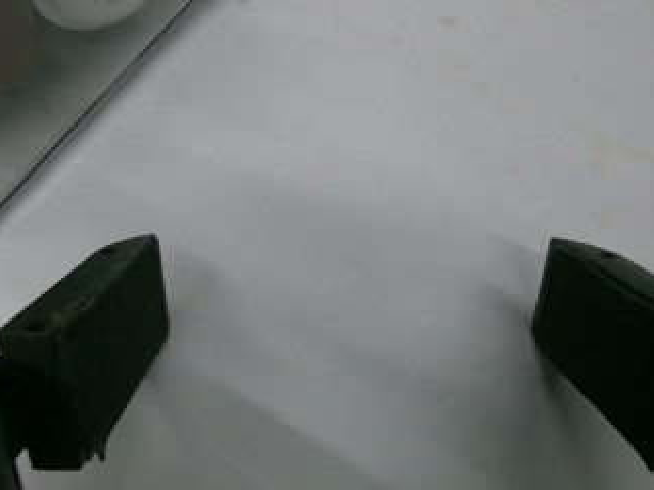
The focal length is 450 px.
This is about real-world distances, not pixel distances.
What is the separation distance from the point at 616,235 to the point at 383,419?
9.9cm

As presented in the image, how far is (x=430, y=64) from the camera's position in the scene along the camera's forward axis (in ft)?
0.584

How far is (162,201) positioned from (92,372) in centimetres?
9.1

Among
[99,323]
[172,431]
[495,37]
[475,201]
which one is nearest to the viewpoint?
[99,323]

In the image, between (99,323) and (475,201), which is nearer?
(99,323)

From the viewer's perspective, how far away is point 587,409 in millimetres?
130

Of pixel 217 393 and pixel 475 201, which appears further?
pixel 475 201

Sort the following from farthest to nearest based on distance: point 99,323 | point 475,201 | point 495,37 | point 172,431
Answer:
point 495,37 → point 475,201 → point 172,431 → point 99,323

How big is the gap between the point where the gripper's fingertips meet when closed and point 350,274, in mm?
32

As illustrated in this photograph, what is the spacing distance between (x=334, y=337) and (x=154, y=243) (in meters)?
0.064

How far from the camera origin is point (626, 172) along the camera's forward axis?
0.160m

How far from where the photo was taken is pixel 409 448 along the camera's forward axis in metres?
0.125

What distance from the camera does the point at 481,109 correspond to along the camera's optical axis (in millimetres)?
170

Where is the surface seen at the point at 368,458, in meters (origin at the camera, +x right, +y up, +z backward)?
(0.012, -0.060, -0.124)

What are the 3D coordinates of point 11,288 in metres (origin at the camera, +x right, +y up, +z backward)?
(-0.102, -0.014, -0.140)

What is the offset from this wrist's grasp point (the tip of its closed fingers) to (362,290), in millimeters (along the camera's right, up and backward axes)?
(6, -8, -30)

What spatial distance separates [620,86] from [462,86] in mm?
61

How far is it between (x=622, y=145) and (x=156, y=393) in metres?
0.180

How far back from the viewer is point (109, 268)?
8.1cm

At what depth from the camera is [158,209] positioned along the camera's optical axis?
0.499ft

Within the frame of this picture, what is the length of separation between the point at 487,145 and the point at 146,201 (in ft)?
0.406

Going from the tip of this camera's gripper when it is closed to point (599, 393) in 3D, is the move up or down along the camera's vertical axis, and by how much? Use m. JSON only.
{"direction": "down", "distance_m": 0.022}

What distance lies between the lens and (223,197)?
15.4cm

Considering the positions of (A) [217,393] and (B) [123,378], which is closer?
(B) [123,378]

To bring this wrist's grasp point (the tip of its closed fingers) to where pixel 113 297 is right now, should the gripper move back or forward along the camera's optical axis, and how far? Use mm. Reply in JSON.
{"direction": "back", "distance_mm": 34}

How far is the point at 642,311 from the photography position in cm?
7.5

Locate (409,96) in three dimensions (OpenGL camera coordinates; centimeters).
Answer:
(3.2, 5.7, -17.2)
